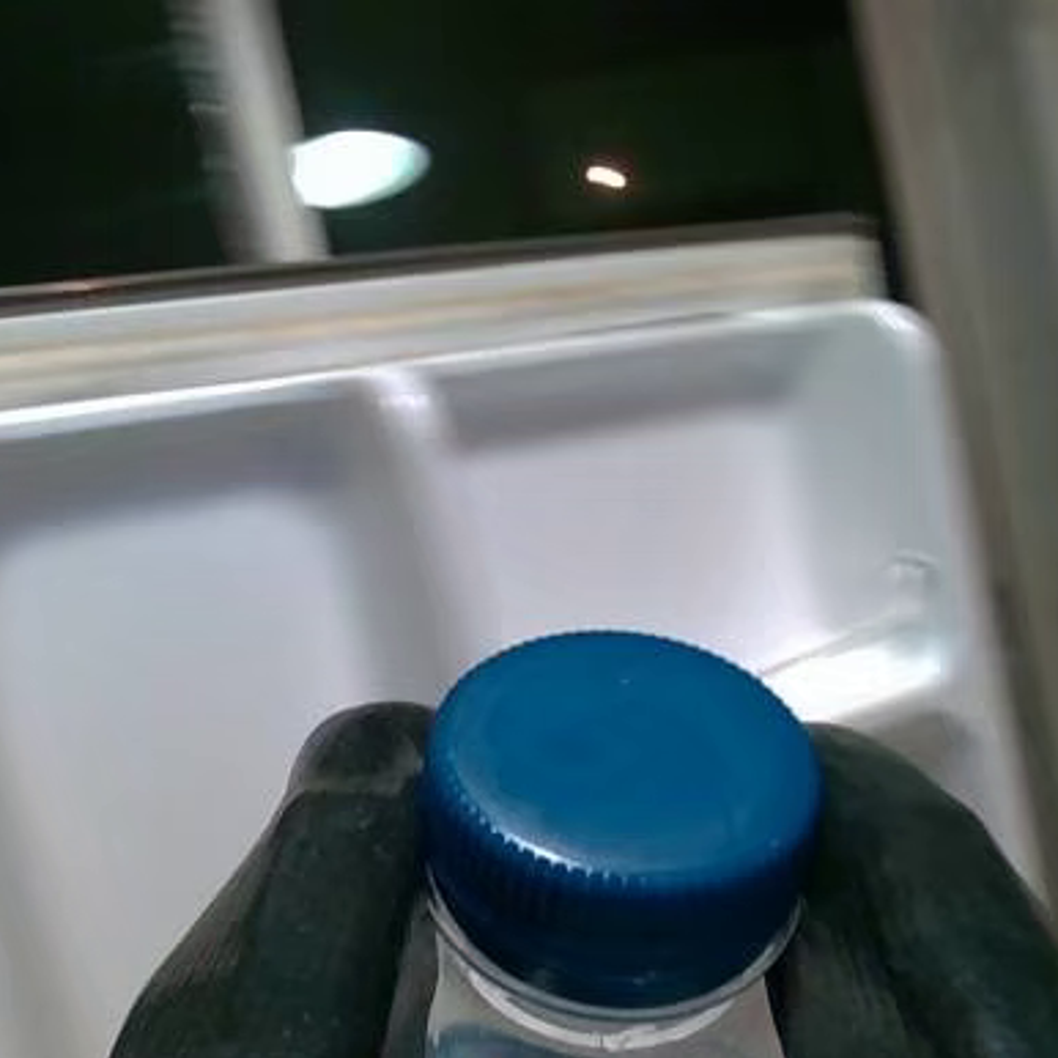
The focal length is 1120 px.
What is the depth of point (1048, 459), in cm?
97.0
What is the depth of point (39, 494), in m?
0.278
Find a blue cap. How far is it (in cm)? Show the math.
Location: (620, 788)
Edge pixels: (426, 820), (815, 820)
Size in the image = 815 - 426 = 389 px
True size: about 2.6 cm
Depth = focal length * true size / size in the image = 1120 * 2.6 / 389 = 7.5 cm
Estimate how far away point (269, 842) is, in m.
0.074
